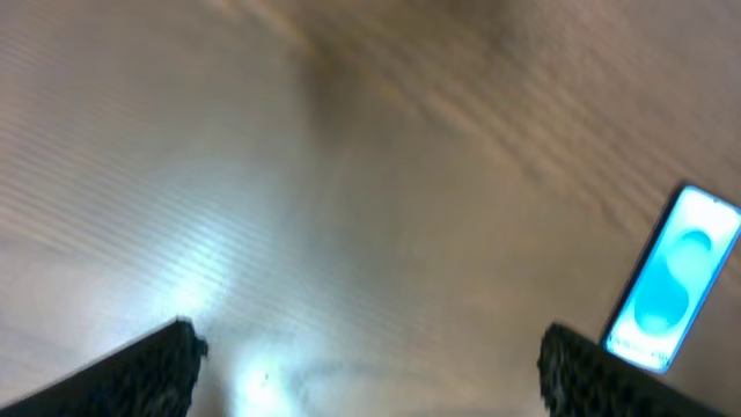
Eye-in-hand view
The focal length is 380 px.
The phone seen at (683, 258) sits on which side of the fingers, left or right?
Right.
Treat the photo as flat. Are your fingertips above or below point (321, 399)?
Above.
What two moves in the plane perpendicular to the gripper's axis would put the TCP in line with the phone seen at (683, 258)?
Right: 26.4 cm and down: 10.5 cm.
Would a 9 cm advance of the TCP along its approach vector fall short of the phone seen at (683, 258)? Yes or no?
Yes.
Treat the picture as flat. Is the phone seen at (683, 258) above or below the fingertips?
Above.
